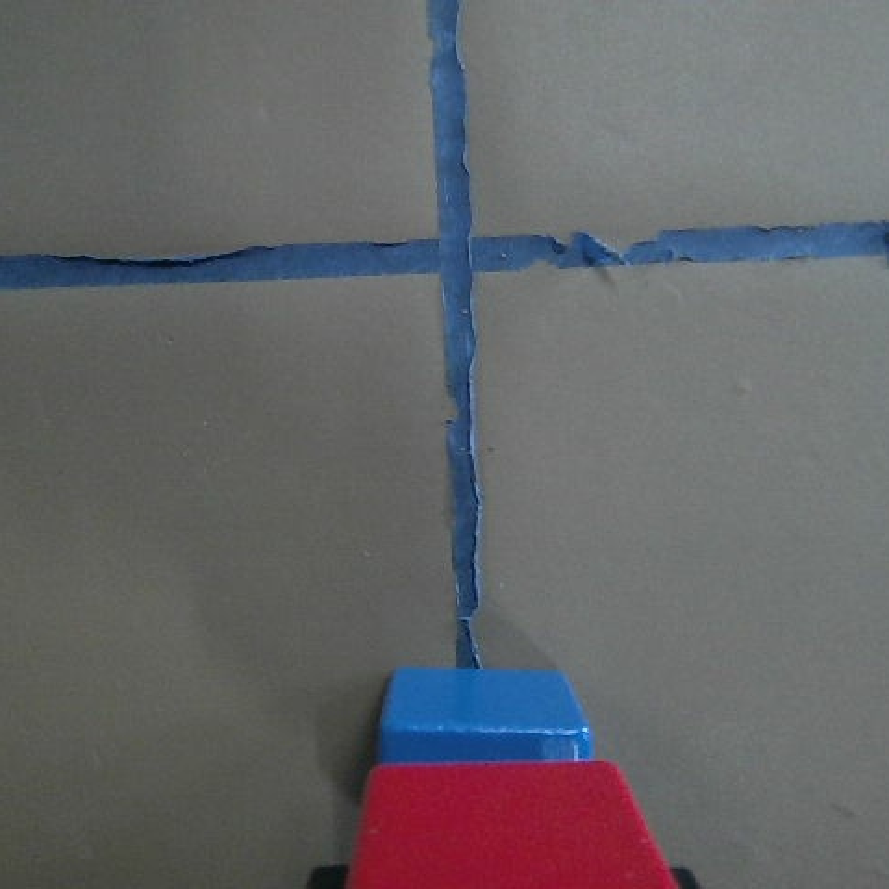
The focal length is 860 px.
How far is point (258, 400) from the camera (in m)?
0.249
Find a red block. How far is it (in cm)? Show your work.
Location: (463, 825)
Opposite edges: (362, 825), (645, 825)
Apparent span = 645 - 362 = 283 px
True span: about 4.9 cm
Depth = focal length * true span / apparent span = 860 * 4.9 / 283 = 14.9 cm
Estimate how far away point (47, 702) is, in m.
0.251
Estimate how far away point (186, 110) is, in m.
0.248
